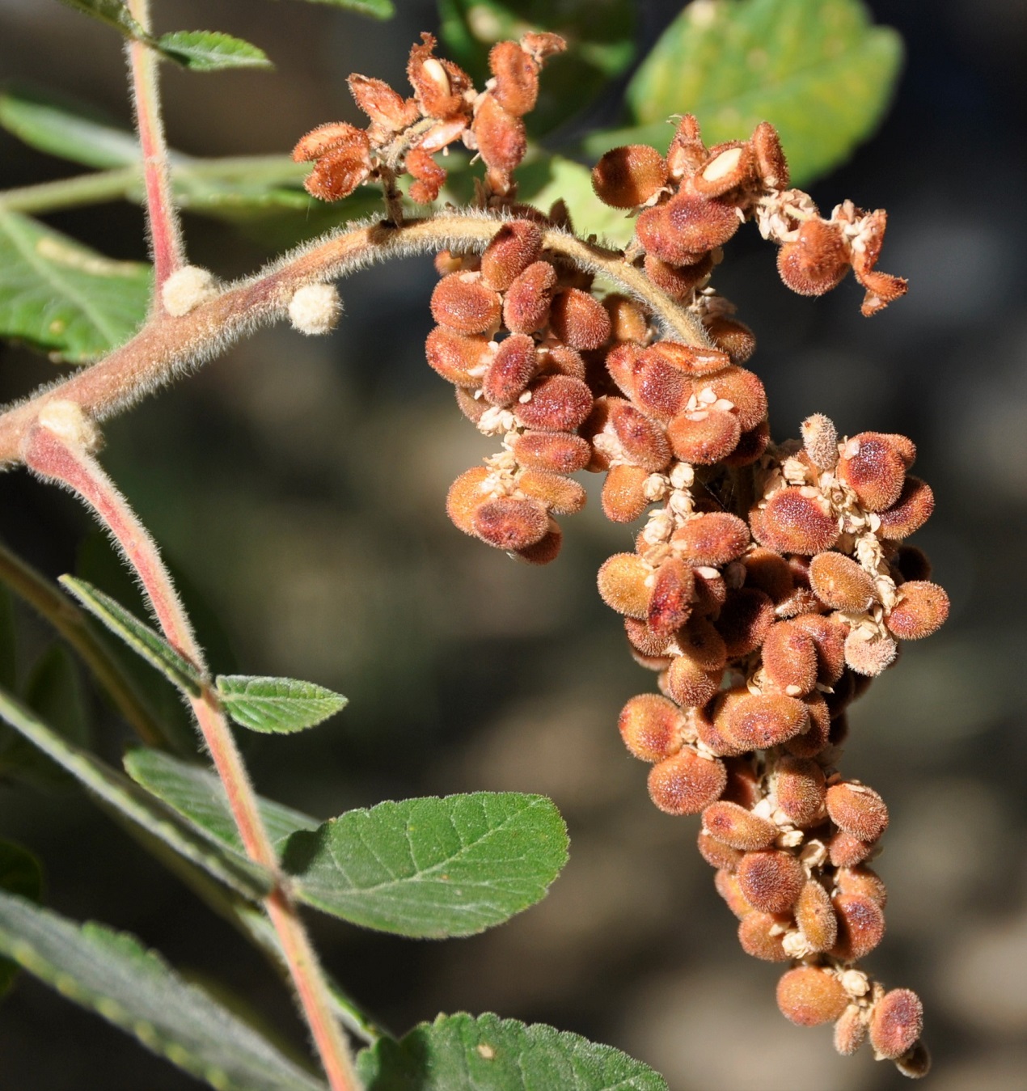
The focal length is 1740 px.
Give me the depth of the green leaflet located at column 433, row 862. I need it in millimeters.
121 millimeters.
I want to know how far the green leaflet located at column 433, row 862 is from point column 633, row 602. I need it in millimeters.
23 millimeters.
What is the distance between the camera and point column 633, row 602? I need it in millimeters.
116 millimeters.
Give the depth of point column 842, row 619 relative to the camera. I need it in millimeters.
120 millimeters.
